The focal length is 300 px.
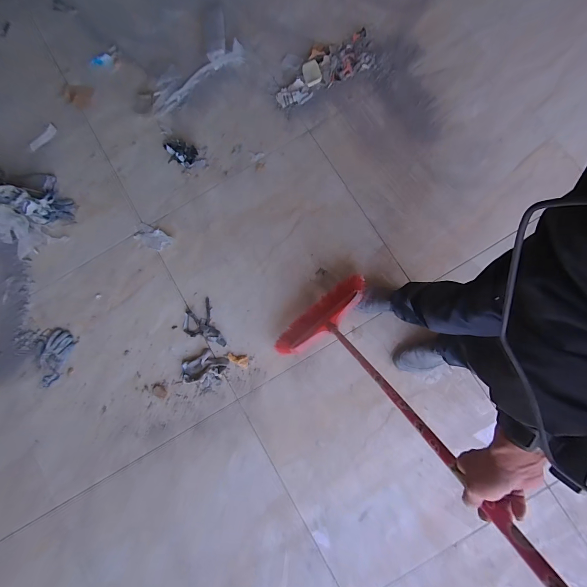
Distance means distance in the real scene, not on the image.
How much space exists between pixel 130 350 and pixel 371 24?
1.588 meters

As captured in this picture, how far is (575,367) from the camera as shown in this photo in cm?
29.4

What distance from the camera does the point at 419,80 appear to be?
117.8 centimetres

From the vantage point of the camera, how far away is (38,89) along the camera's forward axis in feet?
3.837

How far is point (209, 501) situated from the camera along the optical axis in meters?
1.037

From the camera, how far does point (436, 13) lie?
3.859ft

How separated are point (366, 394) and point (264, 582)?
67.6cm

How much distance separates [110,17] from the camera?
1182mm

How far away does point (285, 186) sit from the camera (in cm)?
117.2

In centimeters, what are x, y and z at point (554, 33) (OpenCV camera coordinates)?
(98.9, -98.7, 114.3)

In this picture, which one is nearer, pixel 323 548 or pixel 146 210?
pixel 323 548

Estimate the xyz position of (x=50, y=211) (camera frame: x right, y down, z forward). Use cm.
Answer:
(-89.9, -30.5, 111.5)

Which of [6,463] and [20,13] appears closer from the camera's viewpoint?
[6,463]

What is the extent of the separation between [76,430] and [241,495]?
61.6 centimetres

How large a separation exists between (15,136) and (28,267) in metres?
0.498

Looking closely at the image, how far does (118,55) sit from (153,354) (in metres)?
1.165

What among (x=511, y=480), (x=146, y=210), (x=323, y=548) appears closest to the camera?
(x=511, y=480)

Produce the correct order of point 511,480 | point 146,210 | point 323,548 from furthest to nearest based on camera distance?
point 146,210
point 323,548
point 511,480

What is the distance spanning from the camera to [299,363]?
43.62 inches

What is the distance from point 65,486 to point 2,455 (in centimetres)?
23.4

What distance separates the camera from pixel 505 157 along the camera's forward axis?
3.621ft

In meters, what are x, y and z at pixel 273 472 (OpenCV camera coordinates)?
(-0.072, 0.632, 1.063)
